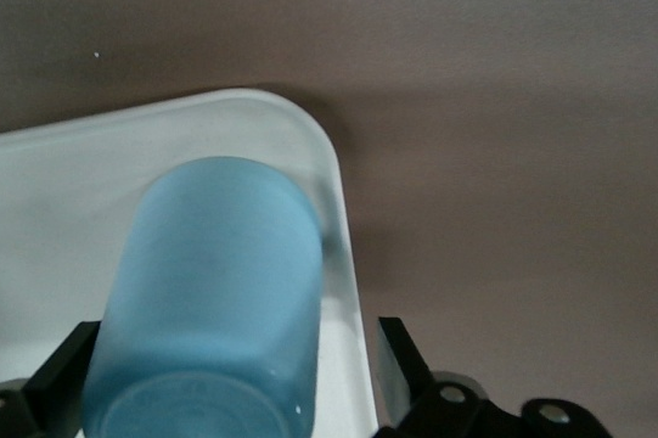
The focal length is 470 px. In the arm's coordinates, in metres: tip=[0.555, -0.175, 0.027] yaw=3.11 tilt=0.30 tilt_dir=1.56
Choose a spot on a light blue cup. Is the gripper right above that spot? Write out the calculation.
Light blue cup: at (204, 353)
Spot straight below the gripper: (246, 273)
Offset right in the image ≈ -0.004 m
Offset up in the image ≈ 0.038 m, ignoring height (the point only appears below the landing spot because of the viewpoint)
Image right, in the arm's axes = (cos(yaw), sin(yaw)) = (cos(3.11), sin(3.11)) = (-1.000, 0.032)
Image up, in the arm's axes = (-sin(yaw), cos(yaw)) = (-0.032, -1.000)
Move = offset right · image right + offset up · image up = -0.004 · (-1.000, 0.032) + 0.038 · (-0.032, -1.000) = (0.003, -0.038) m
New position = tip + move = (0.555, -0.175) + (0.003, -0.038) = (0.558, -0.213) m
Distance to move = √(0.003² + (-0.038)²) = 0.038 m
Lined up (within 0.02 m)? 0.038 ≥ 0.02, so no
